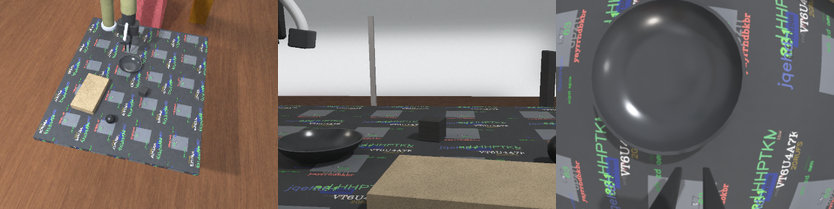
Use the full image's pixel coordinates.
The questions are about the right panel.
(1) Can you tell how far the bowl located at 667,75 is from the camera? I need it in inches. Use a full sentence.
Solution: The distance from the camera to the bowl located at 667,75 is 5.9 in.
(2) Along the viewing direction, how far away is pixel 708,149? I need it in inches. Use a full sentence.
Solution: The estimated depth of pixel 708,149 from the camera is 6.3 in.
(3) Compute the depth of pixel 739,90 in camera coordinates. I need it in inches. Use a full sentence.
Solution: Seen from the camera, pixel 739,90 lies at a depth of 5.1 in.
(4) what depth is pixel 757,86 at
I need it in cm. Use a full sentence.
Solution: The estimated depth of pixel 757,86 from the camera is 15.4 cm.
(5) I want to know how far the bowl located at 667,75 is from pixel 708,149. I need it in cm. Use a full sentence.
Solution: The real-world distance between the bowl located at 667,75 and pixel 708,149 is approximately 7.6 cm.
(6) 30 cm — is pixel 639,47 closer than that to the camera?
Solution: yes
